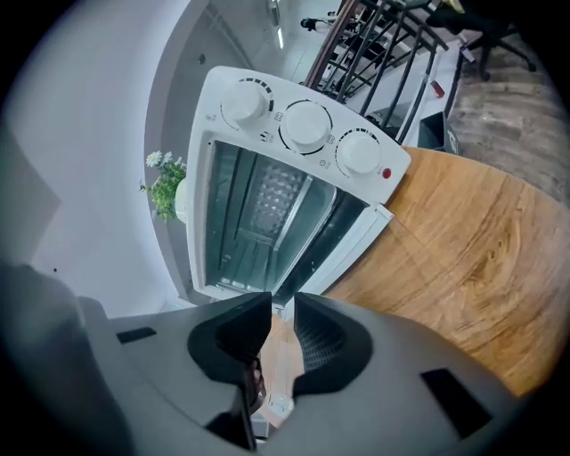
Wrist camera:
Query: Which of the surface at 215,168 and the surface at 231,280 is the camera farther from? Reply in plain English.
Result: The surface at 231,280.
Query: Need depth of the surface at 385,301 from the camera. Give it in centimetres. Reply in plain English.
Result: I'd say 12.3 centimeters.
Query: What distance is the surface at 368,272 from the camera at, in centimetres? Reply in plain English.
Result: That's 16.5 centimeters.
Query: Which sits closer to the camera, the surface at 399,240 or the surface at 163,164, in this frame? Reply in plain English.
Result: The surface at 399,240, I think.
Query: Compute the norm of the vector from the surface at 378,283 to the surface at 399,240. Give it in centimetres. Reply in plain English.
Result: Estimated: 6.1 centimeters.
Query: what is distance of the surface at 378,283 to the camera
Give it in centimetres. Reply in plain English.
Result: 14.3 centimeters.
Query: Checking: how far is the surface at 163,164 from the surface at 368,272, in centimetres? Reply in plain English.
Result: I get 40.2 centimeters.
